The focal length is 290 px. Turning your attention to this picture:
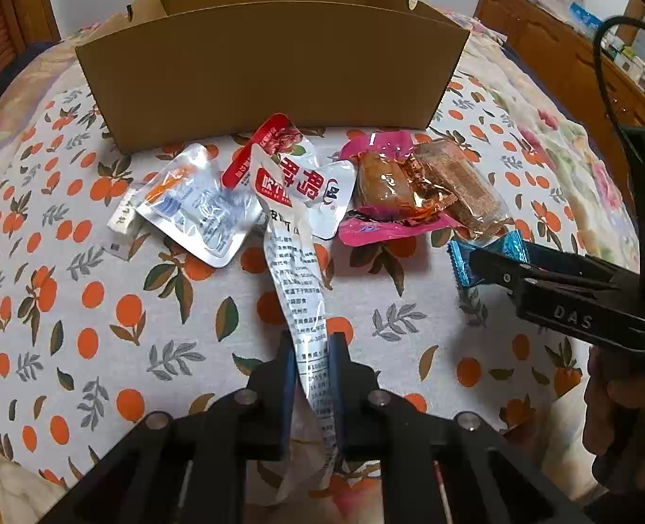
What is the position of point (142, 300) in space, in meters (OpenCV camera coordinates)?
(-0.117, 0.025, 0.163)

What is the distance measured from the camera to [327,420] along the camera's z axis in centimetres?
10.7

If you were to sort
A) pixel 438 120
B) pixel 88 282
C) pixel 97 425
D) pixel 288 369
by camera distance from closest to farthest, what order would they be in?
1. pixel 288 369
2. pixel 97 425
3. pixel 88 282
4. pixel 438 120

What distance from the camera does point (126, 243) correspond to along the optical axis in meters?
0.17

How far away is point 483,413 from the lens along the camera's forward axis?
0.15m

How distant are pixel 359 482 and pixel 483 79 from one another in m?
0.65

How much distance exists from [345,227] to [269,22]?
15.2 centimetres

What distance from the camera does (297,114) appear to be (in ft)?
0.76

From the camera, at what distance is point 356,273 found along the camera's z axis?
19.0 cm

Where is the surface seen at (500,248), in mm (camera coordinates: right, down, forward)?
(137, -11, 196)

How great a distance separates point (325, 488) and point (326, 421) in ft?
0.21

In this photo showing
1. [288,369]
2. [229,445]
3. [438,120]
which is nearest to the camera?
[229,445]

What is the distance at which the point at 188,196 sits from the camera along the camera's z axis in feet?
0.60

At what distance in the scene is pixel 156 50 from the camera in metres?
0.14

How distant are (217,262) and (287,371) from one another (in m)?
0.11

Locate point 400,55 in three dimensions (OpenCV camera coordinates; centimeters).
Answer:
(6.4, -16.6, 18.5)

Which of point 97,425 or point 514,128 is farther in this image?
point 514,128

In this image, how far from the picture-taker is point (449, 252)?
208 mm

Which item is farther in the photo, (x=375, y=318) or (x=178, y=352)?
(x=375, y=318)

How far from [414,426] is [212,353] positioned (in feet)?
0.42

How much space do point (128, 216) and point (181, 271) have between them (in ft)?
0.20

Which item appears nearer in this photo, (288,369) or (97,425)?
(288,369)

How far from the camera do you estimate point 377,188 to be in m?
0.19
